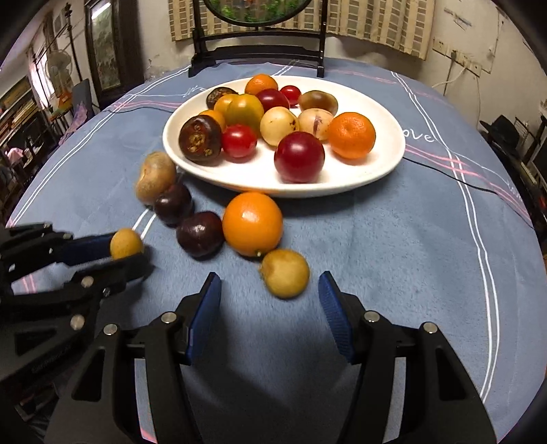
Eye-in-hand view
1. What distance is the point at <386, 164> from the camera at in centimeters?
14.5 cm.
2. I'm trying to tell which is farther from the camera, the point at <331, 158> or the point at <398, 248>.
The point at <331, 158>.
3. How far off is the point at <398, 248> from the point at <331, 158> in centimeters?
10.2 cm.
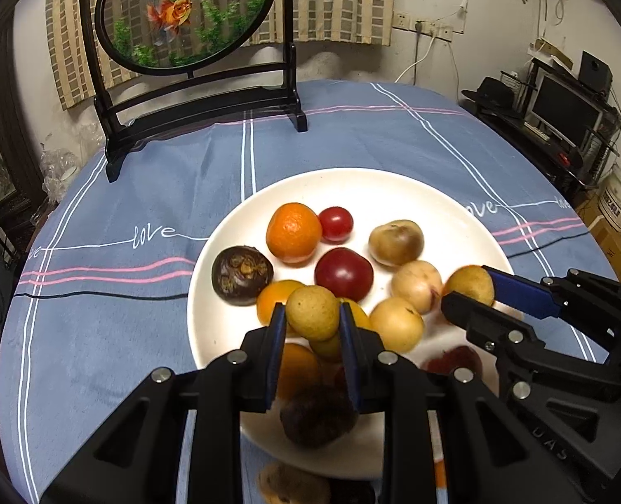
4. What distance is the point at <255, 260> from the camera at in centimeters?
18.1 cm.
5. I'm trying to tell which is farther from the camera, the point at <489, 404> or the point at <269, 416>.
The point at <269, 416>.
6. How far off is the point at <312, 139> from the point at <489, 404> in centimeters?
38.7 cm.
